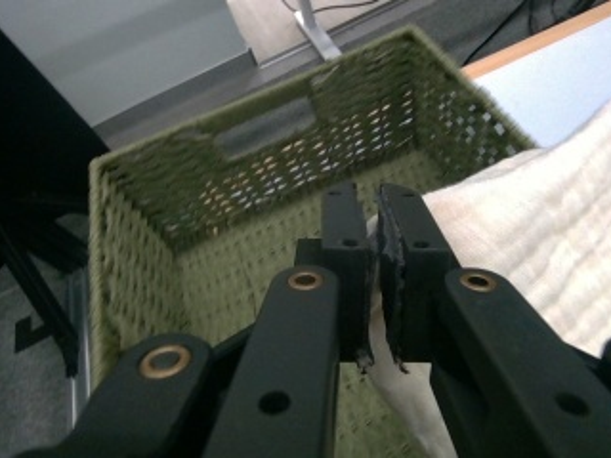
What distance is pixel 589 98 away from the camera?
14.40 inches

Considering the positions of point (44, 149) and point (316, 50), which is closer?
point (44, 149)

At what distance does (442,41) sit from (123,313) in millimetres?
1577

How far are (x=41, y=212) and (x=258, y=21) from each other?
1.25 metres

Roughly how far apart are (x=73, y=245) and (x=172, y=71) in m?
0.76

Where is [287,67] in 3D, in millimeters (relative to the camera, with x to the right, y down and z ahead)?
(-67, -630, 1628)

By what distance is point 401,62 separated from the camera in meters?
0.32

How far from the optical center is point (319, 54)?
1.62m

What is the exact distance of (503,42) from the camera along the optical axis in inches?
55.47

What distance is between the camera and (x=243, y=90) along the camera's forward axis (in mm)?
1609

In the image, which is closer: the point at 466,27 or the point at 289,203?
the point at 289,203

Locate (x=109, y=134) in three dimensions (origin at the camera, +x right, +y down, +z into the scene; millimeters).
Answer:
(-748, -364, 1655)

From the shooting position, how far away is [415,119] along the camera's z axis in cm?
36.4

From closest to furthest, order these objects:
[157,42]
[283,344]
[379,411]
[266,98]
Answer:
[283,344]
[379,411]
[266,98]
[157,42]

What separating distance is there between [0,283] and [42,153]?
0.50 meters

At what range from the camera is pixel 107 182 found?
12.48 inches

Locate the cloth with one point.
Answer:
(604, 237)

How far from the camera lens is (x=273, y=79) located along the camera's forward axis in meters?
1.60
